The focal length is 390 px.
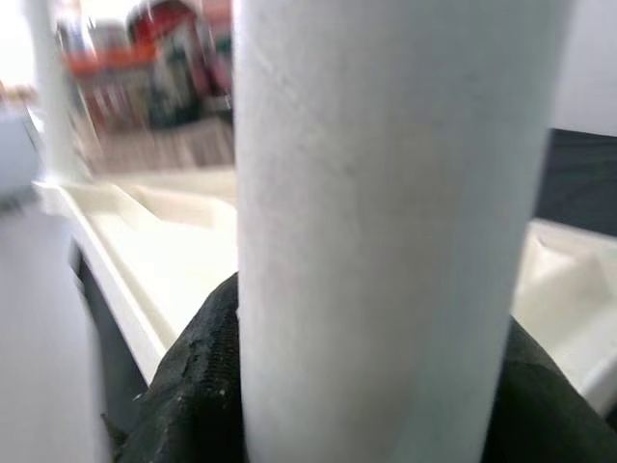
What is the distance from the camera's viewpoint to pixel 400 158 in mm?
50

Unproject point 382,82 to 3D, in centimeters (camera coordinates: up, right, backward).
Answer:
(1.9, 0.8, -4.8)

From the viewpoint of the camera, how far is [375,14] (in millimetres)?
46

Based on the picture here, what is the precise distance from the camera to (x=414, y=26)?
0.151ft

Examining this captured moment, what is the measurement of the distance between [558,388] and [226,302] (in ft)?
0.19

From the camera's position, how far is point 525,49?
0.05 m

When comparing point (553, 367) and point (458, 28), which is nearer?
point (458, 28)

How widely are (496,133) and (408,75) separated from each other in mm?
14

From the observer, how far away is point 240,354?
0.205 feet

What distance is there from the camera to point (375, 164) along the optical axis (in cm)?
5.1

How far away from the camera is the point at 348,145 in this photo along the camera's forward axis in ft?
0.17

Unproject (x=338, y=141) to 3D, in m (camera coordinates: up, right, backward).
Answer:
(0.012, 0.003, -0.051)

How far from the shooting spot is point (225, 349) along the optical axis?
0.212 ft

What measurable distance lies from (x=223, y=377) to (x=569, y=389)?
55mm

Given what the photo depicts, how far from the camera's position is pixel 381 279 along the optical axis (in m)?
0.06

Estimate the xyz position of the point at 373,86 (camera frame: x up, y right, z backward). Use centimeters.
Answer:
(1.8, 0.7, -4.8)

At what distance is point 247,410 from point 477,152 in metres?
0.05

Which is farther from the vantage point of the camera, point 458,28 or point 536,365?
point 536,365

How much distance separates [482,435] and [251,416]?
37 mm
